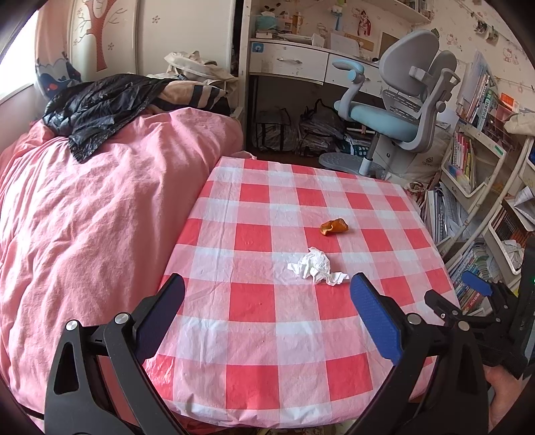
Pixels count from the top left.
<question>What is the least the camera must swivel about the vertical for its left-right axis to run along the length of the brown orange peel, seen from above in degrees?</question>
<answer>10°</answer>
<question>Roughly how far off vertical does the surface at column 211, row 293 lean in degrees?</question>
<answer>90°</answer>
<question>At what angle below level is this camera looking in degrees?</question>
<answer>44°</answer>
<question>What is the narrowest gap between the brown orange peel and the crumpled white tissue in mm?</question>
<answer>48 mm</answer>
